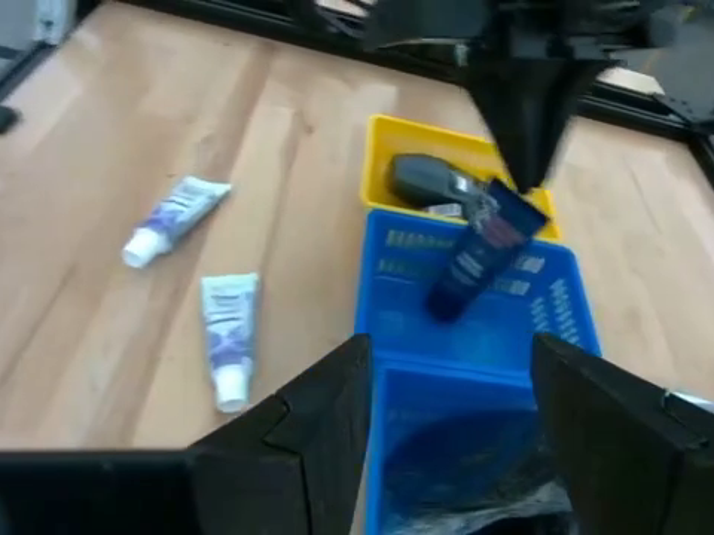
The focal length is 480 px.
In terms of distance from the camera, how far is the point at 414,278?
1.183 ft

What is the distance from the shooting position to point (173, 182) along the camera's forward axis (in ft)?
1.265

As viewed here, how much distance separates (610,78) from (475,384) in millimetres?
595

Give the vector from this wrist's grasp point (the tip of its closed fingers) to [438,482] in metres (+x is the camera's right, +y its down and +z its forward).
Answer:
(0.022, 0.095, 0.143)

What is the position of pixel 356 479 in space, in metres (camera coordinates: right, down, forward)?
(0.000, 0.038, 0.087)

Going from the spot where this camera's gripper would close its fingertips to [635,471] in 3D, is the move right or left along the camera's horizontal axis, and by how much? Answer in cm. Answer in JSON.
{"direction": "right", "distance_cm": 1.7}

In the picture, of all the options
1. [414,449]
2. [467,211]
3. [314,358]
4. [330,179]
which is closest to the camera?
[414,449]

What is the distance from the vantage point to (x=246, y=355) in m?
0.283

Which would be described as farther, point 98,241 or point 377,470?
point 98,241

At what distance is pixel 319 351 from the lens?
0.315 meters

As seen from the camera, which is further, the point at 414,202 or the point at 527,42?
the point at 414,202

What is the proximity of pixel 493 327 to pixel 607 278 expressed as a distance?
0.140 m

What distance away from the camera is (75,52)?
0.466 m

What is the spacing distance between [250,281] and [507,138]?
7.47 inches

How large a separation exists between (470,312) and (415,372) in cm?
11.7

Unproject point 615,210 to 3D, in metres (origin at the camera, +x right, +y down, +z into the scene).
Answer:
(0.268, -0.059, 0.474)

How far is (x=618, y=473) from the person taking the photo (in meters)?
0.067

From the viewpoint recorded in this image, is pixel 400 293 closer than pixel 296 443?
No

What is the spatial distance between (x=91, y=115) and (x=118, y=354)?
0.229m

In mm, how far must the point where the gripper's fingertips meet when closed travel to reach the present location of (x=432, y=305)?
237

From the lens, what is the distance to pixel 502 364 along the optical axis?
0.329 m

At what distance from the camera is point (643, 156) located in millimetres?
557

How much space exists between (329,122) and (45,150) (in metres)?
0.232

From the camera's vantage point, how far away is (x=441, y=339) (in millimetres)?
334

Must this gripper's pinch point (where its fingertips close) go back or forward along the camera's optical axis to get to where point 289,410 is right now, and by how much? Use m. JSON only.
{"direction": "back", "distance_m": 0.039}

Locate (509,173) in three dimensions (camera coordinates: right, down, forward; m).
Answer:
(0.085, -0.053, 0.262)

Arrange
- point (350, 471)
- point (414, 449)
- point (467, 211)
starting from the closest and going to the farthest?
point (350, 471)
point (414, 449)
point (467, 211)
